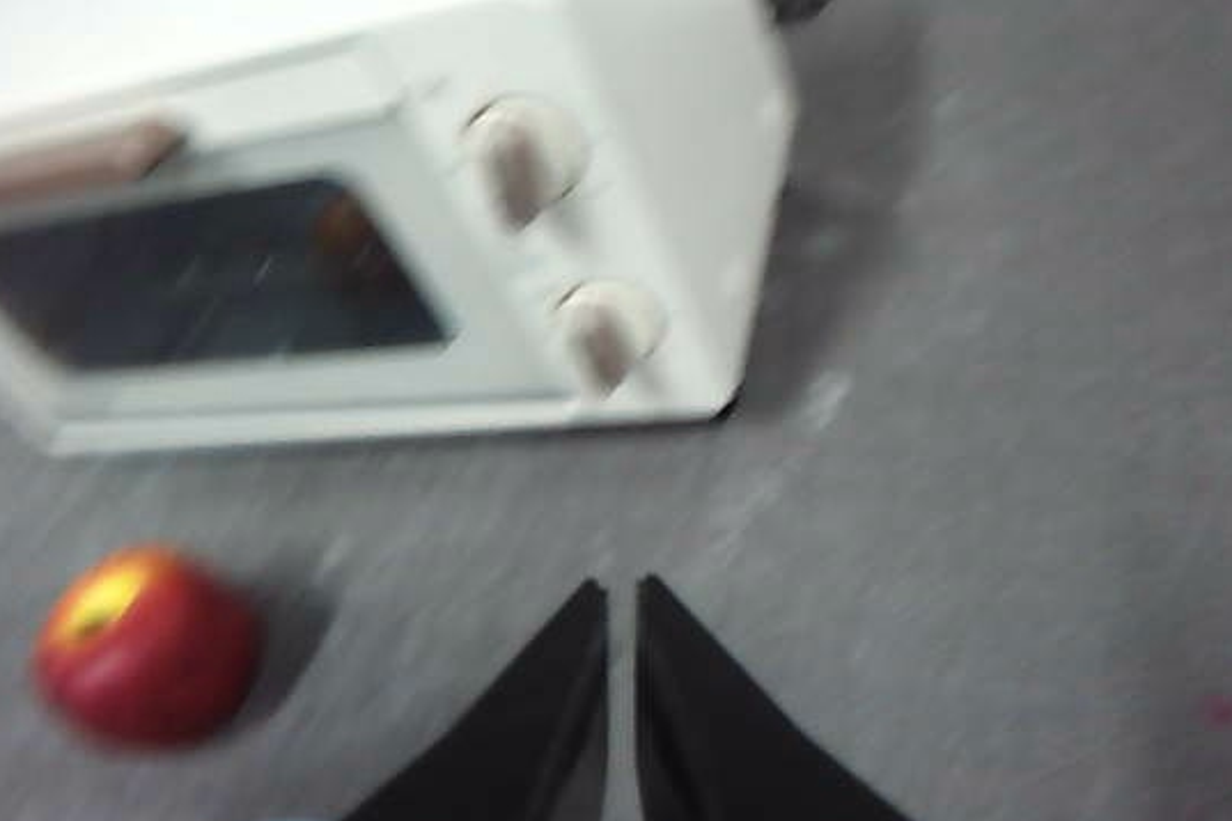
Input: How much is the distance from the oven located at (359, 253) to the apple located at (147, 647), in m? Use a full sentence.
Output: The distance of the oven located at (359, 253) from the apple located at (147, 647) is about 0.155 metres.
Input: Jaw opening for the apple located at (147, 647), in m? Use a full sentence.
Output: The width of the apple located at (147, 647) is 0.075 metres.
